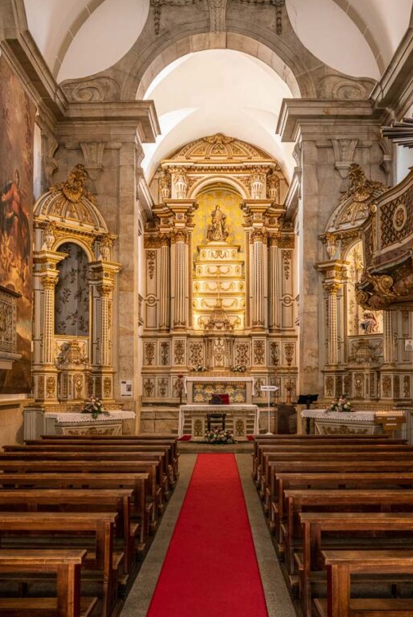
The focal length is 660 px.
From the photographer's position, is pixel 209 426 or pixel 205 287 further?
pixel 205 287

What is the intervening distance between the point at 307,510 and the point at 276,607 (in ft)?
3.35

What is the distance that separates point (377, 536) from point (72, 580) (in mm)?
2924

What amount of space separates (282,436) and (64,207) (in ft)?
21.5

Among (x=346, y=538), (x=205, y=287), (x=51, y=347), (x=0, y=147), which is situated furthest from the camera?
(x=205, y=287)

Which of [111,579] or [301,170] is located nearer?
[111,579]

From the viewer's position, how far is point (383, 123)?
13905 millimetres

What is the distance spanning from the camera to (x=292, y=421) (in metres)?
14.8

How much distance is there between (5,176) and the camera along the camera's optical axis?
33.9ft

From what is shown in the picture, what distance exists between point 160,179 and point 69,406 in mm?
9092

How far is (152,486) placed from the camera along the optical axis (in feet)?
21.4

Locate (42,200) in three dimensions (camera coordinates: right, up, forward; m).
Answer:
(-3.18, 2.09, 12.84)

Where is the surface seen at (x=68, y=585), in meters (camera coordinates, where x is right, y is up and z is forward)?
(-0.67, -1.34, 3.19)

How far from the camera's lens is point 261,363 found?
18004 millimetres

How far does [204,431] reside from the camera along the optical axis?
14721mm

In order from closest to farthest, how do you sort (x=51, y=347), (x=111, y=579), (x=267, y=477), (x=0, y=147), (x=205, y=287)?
(x=111, y=579)
(x=267, y=477)
(x=0, y=147)
(x=51, y=347)
(x=205, y=287)

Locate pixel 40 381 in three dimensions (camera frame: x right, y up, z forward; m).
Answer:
(-3.11, -1.36, 12.35)

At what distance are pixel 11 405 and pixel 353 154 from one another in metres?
8.62

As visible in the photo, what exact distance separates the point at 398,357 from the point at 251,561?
7880mm

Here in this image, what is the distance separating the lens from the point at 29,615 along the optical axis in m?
3.31

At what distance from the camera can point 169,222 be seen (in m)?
19.2

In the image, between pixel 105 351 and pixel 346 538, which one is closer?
pixel 346 538

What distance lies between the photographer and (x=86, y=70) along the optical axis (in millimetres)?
14399
